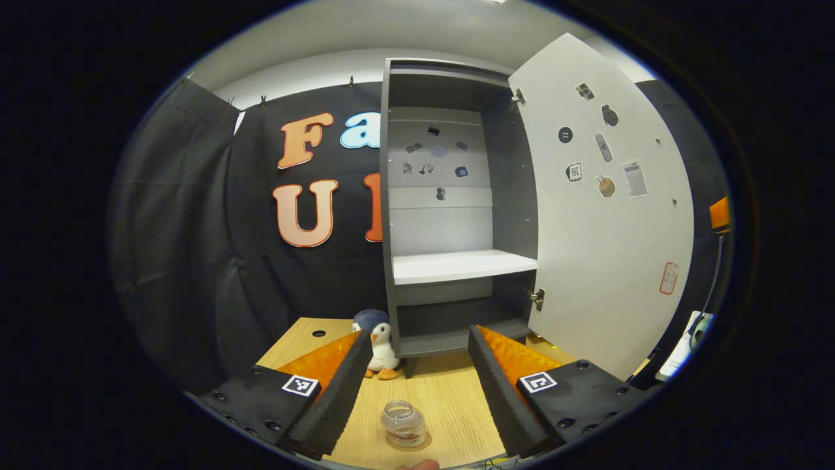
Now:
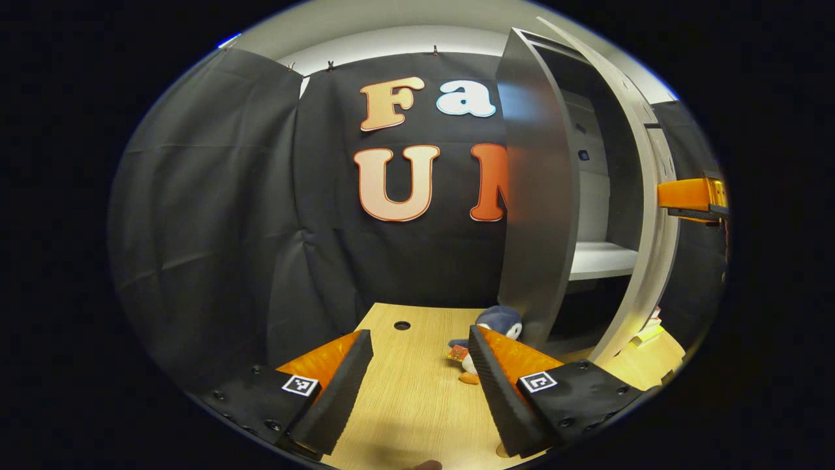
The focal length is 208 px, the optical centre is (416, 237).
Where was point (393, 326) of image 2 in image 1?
[312, 334]
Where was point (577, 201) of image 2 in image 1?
[387, 222]
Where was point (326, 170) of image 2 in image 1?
[252, 204]
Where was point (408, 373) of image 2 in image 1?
hidden
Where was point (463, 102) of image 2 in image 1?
[363, 134]
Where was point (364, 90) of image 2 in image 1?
[284, 128]
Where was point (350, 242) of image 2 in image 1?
[274, 266]
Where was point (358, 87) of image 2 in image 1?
[280, 124]
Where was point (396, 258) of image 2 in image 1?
[310, 278]
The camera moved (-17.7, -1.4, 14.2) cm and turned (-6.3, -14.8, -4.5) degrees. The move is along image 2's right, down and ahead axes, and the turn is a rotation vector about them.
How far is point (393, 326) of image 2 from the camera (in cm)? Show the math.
In image 1: (312, 334)
Lens distortion: too large to triangulate
Depth by eye ~ 64.9 cm
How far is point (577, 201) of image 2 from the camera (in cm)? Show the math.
In image 1: (387, 222)
Lens distortion: too large to triangulate
Depth by eye ~ 22.4 cm
